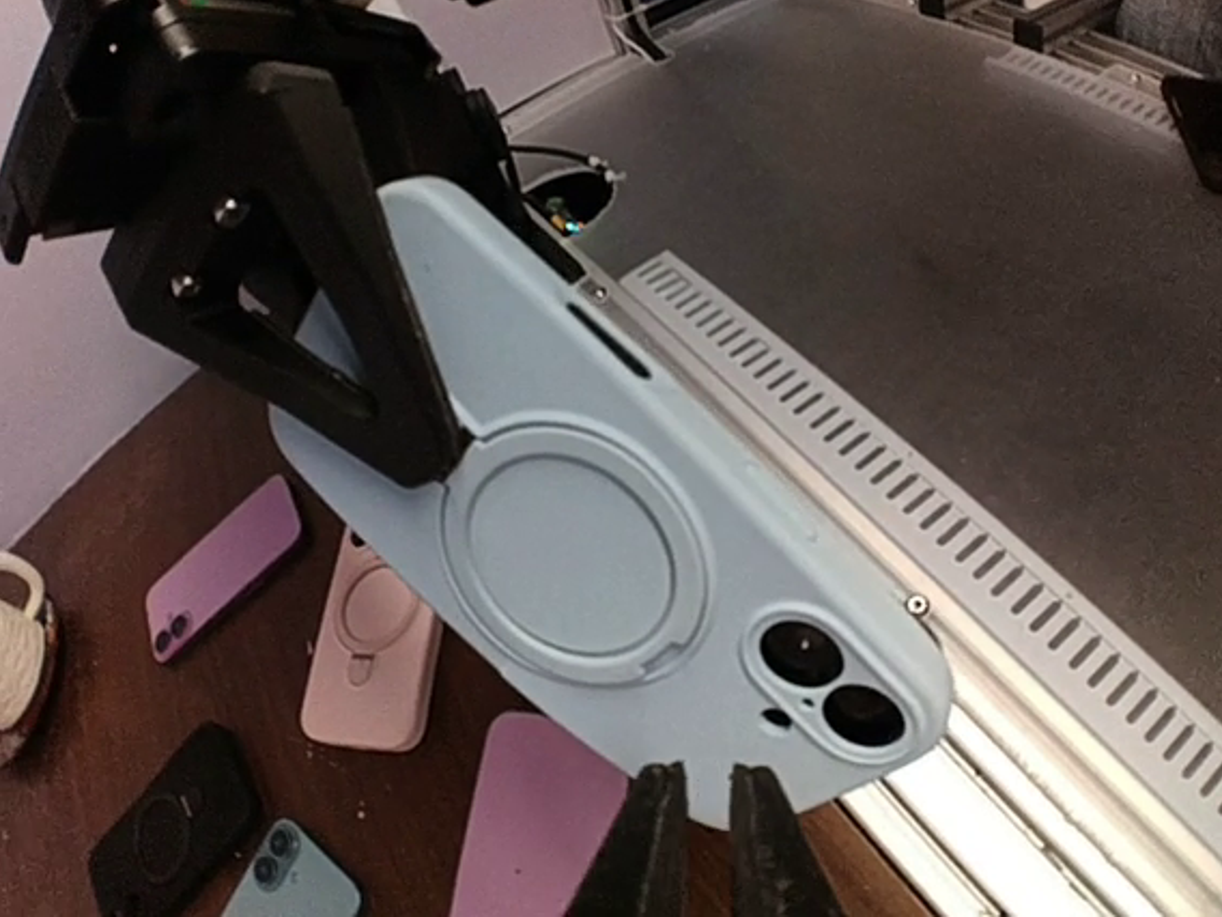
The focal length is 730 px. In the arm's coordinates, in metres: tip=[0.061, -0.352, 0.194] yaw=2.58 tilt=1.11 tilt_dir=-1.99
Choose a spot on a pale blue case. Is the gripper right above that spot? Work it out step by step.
Pale blue case: pixel (612, 549)
Going straight down, the gripper lands at: (841, 863)
Offset right in the image ~ -0.021 m
Offset up in the image ~ 0.046 m
Image right, in the arm's axes = (cos(yaw), sin(yaw)) = (cos(2.58), sin(2.58)) = (-0.846, 0.533)
Image up, in the arm's axes = (-sin(yaw), cos(yaw)) = (-0.533, -0.846)
Move = offset right * image right + offset up * image up = -0.021 * (-0.846, 0.533) + 0.046 * (-0.533, -0.846) = (-0.007, -0.050) m
Target = tip + move = (0.061, -0.352) + (-0.007, -0.050) = (0.054, -0.402) m
Distance to move = sqrt((-0.007)**2 + (-0.050)**2) = 0.050 m
Lined up (within 0.02 m)? 0.050 >= 0.02, so no
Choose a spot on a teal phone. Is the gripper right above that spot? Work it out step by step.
Teal phone: pixel (291, 879)
Going straight down, the gripper lands at: (841, 863)
Offset right in the image ~ -0.253 m
Offset up in the image ~ -0.027 m
Image right, in the arm's axes = (cos(yaw), sin(yaw)) = (cos(2.58), sin(2.58)) = (-0.846, 0.533)
Image up, in the arm's axes = (-sin(yaw), cos(yaw)) = (-0.533, -0.846)
Move = offset right * image right + offset up * image up = -0.253 * (-0.846, 0.533) + (-0.027) * (-0.533, -0.846) = (0.228, -0.112) m
Target = tip + move = (0.061, -0.352) + (0.228, -0.112) = (0.289, -0.464) m
Distance to move = sqrt(0.228**2 + (-0.112)**2) = 0.254 m
Lined up (within 0.02 m)? 0.254 >= 0.02, so no
